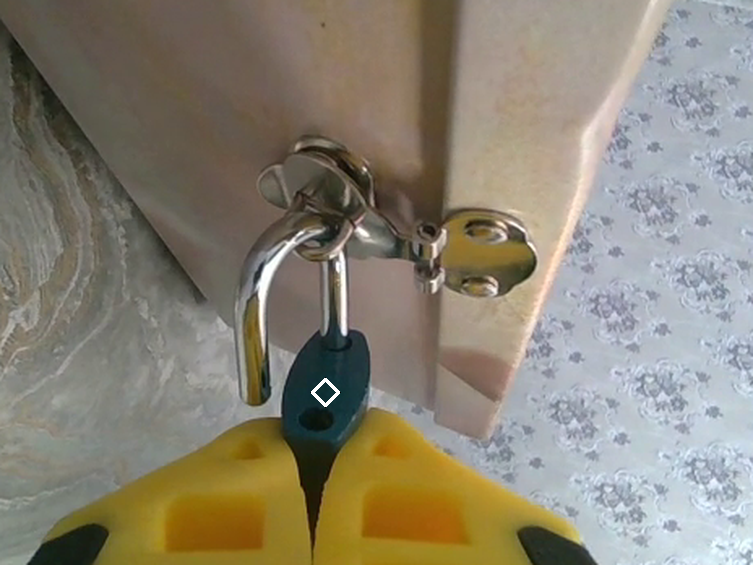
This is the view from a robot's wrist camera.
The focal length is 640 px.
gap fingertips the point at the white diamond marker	1.6 centimetres
